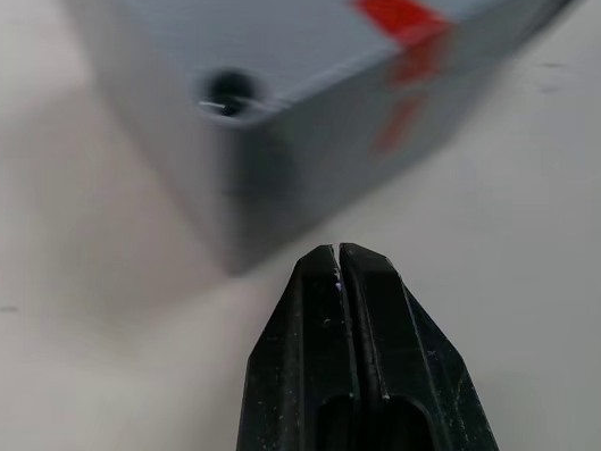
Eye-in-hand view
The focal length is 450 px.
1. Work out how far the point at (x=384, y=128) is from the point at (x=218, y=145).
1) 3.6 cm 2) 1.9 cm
1)
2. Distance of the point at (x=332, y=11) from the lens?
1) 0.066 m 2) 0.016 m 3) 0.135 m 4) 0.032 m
1)
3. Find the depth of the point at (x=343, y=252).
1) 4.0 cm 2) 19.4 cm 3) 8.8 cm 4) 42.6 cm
3)
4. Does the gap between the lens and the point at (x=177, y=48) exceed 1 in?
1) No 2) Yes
2)
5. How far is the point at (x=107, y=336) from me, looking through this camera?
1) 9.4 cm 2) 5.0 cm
1)
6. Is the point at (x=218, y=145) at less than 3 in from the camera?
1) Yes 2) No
1)
